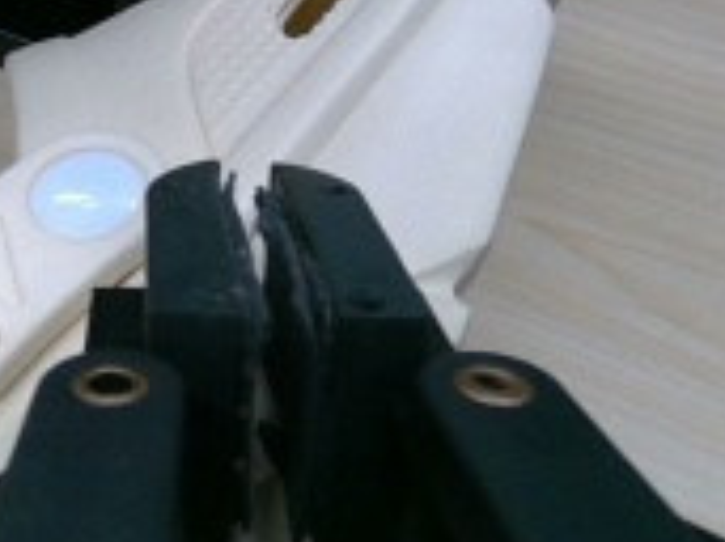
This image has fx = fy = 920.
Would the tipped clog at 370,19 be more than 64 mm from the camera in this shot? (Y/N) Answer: Y
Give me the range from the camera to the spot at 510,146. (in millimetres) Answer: 138 mm
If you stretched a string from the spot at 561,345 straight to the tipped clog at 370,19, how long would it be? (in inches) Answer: 5 in
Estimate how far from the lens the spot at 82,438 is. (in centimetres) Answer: 6 cm
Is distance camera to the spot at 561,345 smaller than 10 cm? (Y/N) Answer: N
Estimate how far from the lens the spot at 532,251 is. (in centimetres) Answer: 26 cm
